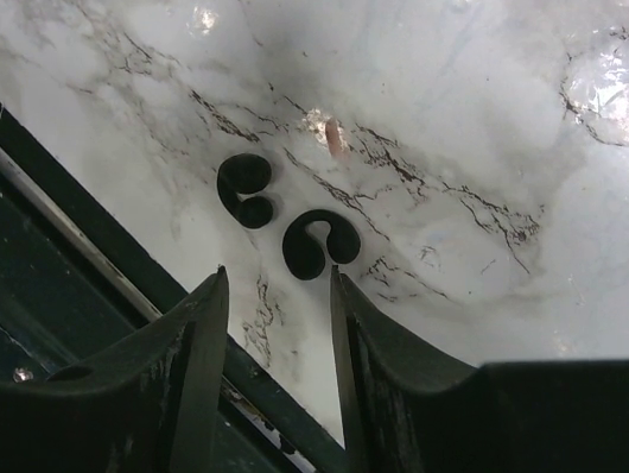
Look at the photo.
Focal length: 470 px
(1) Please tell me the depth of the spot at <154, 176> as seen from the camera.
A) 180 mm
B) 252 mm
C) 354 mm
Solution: A
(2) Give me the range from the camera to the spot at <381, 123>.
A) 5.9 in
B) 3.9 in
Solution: A
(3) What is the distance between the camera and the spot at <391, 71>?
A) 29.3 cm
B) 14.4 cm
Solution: B
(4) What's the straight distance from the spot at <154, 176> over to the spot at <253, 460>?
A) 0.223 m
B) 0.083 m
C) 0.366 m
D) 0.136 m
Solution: D
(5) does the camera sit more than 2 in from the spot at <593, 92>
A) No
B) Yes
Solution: B
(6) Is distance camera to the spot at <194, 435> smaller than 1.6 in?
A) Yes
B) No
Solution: B
